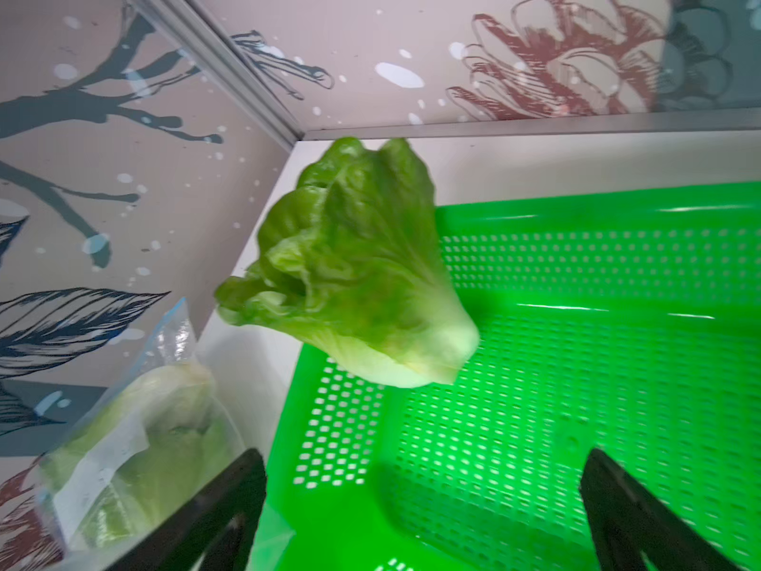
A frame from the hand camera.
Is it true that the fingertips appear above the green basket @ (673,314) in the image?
no

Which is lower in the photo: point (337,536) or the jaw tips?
point (337,536)

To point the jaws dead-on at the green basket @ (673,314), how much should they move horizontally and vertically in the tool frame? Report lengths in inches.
7.2 to the right, 1.4 down

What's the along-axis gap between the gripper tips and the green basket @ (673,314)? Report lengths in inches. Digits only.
5.4

